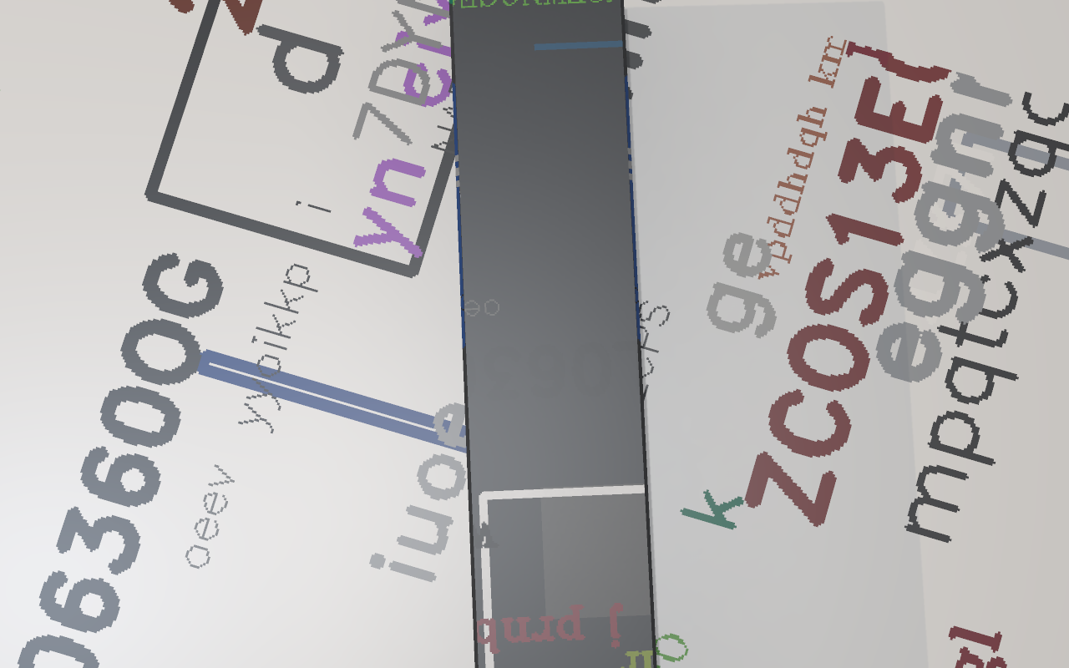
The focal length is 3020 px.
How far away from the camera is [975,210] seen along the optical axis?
0.714 metres

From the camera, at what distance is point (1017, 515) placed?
2.299ft

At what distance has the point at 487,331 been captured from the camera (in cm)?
66.4

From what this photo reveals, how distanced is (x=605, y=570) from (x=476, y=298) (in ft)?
0.218

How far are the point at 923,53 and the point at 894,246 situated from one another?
0.157 ft

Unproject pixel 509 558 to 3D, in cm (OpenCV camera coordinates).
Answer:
(-0.5, 4.9, 65.5)

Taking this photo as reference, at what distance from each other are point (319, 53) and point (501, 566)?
0.465ft

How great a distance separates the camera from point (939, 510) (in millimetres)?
701

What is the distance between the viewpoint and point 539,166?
0.671 metres

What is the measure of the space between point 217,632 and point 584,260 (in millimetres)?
123

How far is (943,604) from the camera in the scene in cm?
69.7

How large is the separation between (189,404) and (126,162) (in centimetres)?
6.0

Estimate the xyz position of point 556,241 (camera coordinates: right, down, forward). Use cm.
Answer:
(0.5, -2.0, 66.8)

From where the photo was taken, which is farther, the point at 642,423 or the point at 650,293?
the point at 650,293

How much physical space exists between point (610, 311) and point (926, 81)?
109mm

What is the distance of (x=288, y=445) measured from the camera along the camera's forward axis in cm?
70.3

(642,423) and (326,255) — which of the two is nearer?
(642,423)

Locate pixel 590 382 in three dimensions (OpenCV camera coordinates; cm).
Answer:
(1.2, 1.1, 66.2)

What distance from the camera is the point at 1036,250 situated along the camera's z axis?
2.337ft

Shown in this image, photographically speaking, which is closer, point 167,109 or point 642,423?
point 642,423

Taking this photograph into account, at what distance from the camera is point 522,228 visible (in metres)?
0.669
